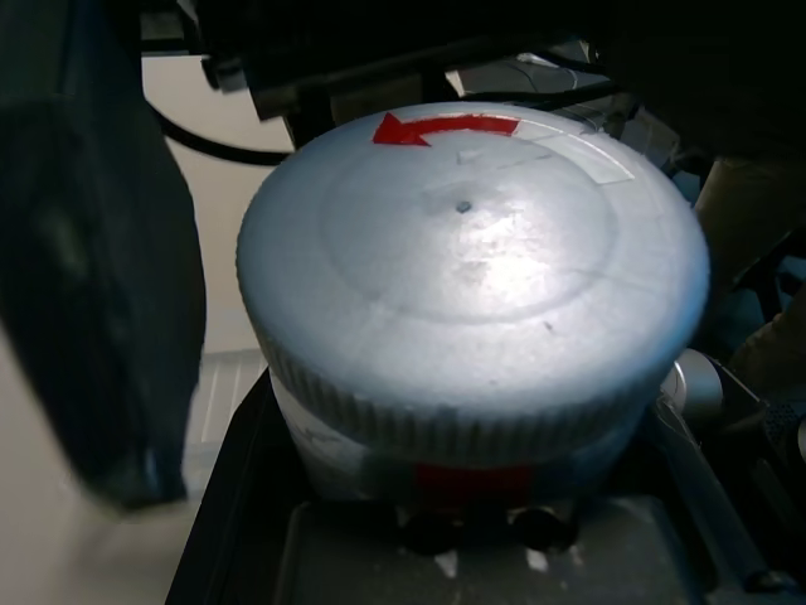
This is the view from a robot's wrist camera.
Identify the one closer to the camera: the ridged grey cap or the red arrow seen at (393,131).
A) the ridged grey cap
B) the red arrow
A
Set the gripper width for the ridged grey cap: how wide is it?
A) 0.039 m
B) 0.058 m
B
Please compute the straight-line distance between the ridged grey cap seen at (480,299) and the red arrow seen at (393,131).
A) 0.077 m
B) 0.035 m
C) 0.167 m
B
